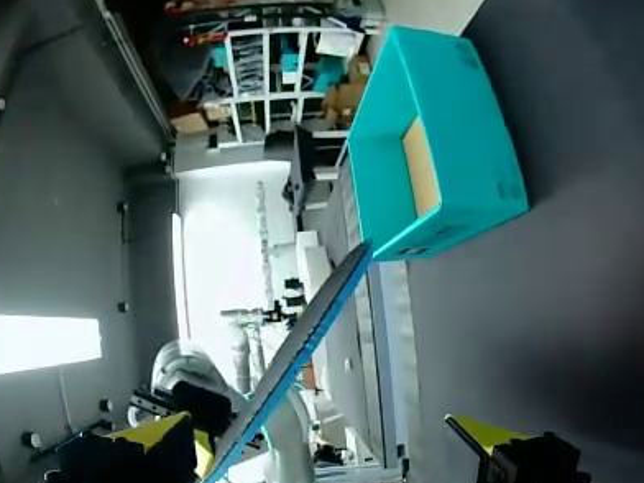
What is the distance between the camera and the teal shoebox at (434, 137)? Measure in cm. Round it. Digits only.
39
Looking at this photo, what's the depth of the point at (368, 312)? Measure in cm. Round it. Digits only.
128
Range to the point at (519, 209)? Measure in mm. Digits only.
399
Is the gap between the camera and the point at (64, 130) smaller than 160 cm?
Nope
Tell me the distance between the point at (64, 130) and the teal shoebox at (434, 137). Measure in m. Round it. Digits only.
4.17
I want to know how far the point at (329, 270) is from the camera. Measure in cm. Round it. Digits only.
202
